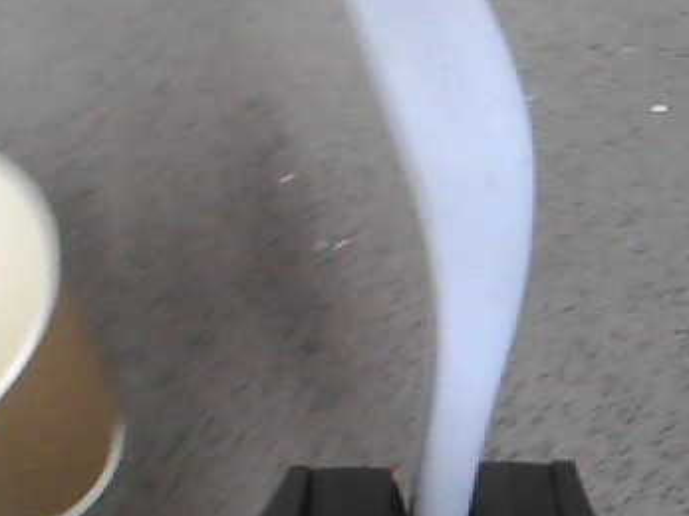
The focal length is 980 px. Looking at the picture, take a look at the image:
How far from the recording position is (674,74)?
42.7 cm

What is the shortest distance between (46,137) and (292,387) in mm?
157

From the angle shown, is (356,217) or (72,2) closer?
(356,217)

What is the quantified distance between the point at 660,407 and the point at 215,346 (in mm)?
169

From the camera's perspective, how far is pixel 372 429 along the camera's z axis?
35.6 centimetres

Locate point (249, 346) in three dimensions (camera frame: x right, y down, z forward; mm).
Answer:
(-36, 34, 379)

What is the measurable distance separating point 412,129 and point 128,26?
1.242 ft

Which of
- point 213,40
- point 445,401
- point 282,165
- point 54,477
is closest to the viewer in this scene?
point 445,401

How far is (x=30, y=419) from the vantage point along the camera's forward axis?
264 mm

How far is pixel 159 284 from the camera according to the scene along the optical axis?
39.4cm

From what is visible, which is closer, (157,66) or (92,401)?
(92,401)

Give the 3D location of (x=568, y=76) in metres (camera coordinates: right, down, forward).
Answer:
(0.099, -0.080, 0.429)

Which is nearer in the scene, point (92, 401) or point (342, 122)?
point (92, 401)

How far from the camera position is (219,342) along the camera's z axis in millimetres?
381

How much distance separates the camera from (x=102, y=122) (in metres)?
0.433

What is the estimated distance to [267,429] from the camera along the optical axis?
1.185ft

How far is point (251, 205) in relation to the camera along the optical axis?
1.341ft

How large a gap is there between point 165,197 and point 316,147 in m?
0.066

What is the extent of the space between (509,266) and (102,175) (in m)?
0.341

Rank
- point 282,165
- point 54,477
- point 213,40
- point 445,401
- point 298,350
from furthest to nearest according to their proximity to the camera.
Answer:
point 213,40, point 282,165, point 298,350, point 54,477, point 445,401

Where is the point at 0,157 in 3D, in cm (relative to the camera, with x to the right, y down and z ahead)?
(-14.2, -4.1, 42.6)

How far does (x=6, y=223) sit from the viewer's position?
27.6 centimetres

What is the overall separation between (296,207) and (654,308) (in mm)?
150
